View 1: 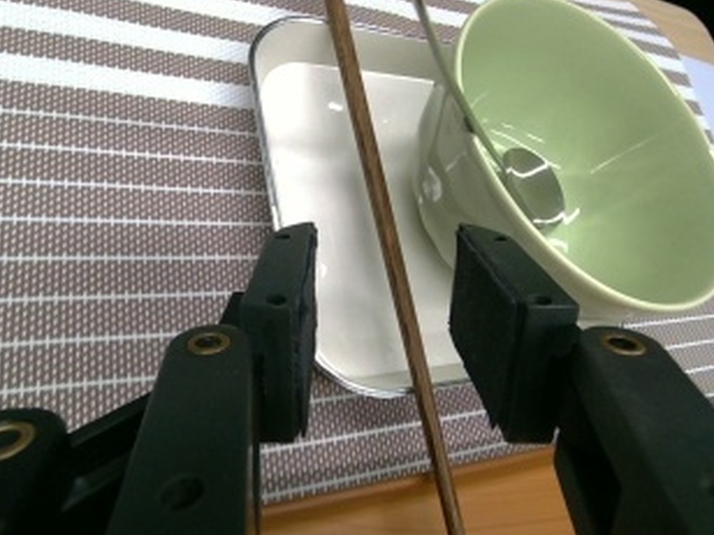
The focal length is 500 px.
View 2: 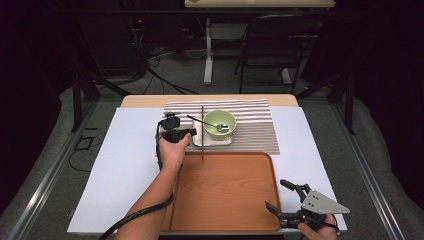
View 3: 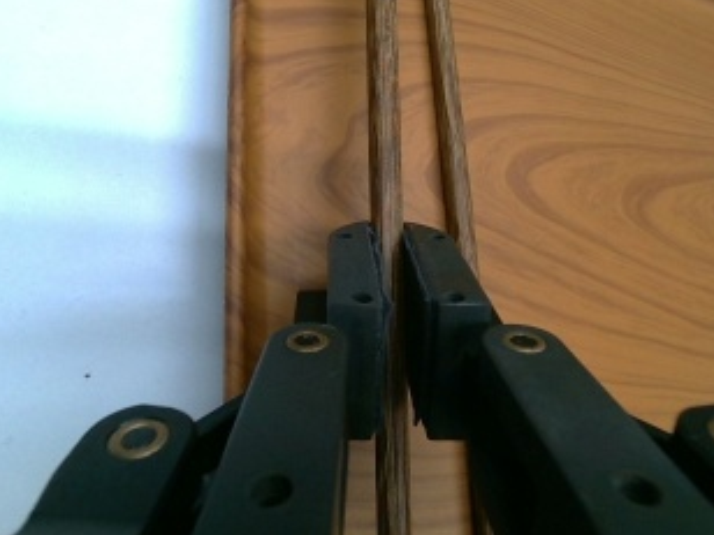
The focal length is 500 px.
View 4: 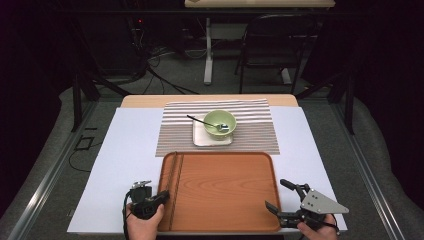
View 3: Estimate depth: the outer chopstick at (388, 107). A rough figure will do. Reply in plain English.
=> Somewhere near 4 inches.
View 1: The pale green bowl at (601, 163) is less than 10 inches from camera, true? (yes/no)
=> yes
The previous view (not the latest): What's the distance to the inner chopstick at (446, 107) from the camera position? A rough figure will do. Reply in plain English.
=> The camera is 5 inches from the inner chopstick at (446, 107).
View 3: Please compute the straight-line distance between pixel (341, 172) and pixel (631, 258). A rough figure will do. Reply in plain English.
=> They're about 4 inches apart.
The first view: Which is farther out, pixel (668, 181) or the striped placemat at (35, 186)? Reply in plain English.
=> Pixel (668, 181) sits farther back.
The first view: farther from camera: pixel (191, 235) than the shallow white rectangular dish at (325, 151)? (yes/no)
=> no
